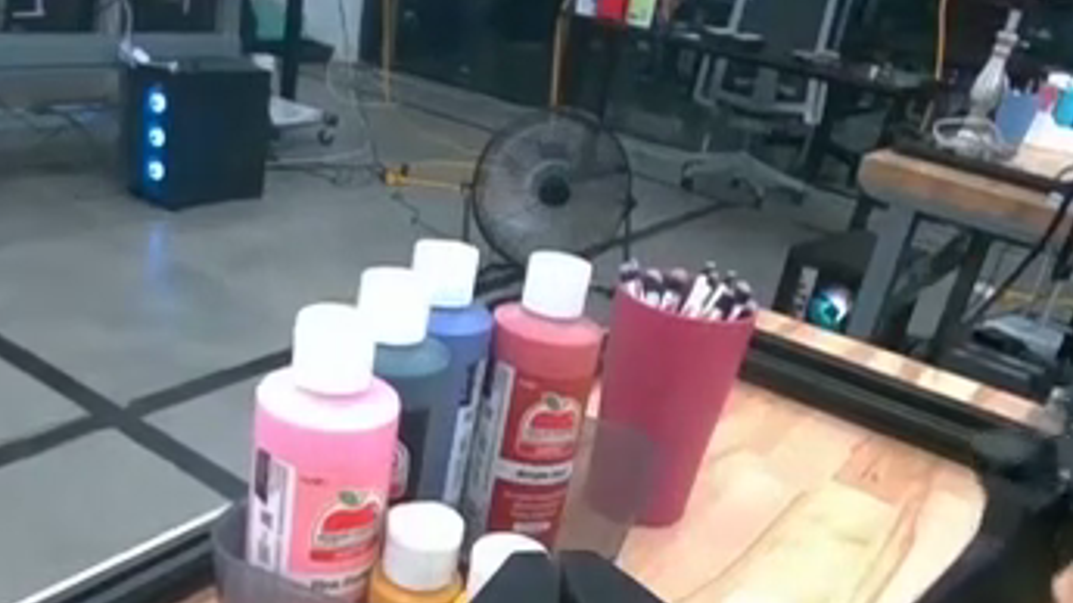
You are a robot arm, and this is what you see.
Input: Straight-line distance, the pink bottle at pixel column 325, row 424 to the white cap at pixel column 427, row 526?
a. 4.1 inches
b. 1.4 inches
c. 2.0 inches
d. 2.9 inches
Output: c.
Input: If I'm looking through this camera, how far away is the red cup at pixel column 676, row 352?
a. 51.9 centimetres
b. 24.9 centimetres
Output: a.
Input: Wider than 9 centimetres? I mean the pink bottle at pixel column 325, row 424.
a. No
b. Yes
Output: a.
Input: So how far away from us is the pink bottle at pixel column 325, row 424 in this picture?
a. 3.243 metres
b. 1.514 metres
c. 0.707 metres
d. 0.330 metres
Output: d.
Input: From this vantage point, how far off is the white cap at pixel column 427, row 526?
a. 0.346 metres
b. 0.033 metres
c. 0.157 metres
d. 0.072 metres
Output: a.
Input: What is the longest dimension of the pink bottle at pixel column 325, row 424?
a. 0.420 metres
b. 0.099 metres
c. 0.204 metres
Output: b.
